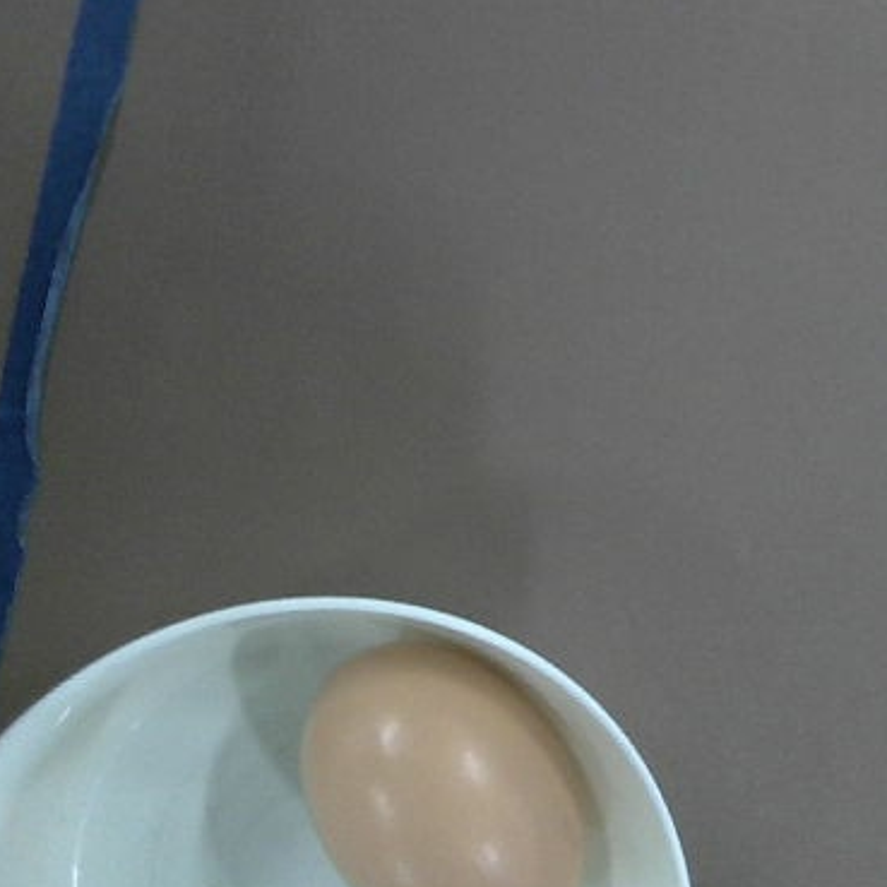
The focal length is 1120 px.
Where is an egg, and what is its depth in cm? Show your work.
Position in the image: (441, 780)
Endpoints: (340, 870), (552, 729)
Size in pixels = sqrt((552 - 340)^2 + (870 - 729)^2) = 255 px
Actual size: about 4.2 cm
Distance = focal length * actual size / size in pixels = 1120 * 4.2 / 255 = 18.4 cm
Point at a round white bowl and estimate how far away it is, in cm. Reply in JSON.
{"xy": [121, 864], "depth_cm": 20.1}
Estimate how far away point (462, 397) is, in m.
0.22
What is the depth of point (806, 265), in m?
0.23
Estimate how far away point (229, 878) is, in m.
0.21
